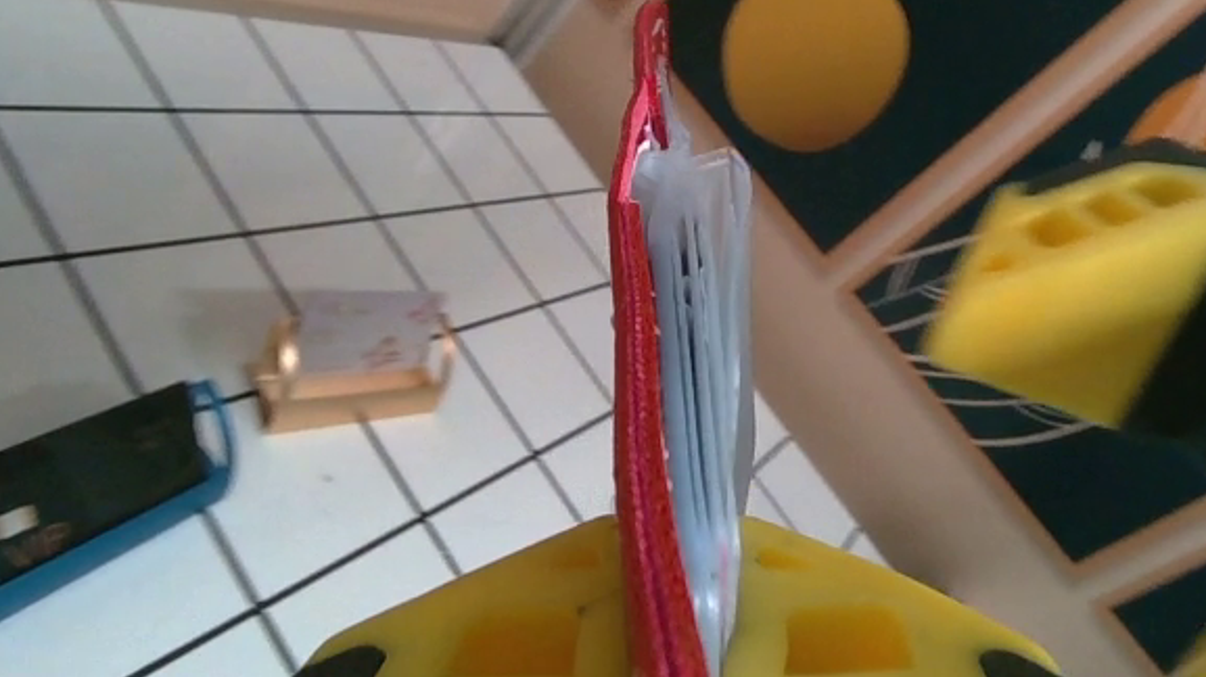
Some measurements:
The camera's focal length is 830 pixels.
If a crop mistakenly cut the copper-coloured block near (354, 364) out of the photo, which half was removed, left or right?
left
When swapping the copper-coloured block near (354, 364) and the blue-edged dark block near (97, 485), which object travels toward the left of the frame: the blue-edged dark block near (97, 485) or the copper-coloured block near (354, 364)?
the copper-coloured block
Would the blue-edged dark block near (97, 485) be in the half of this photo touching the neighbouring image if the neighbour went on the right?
no
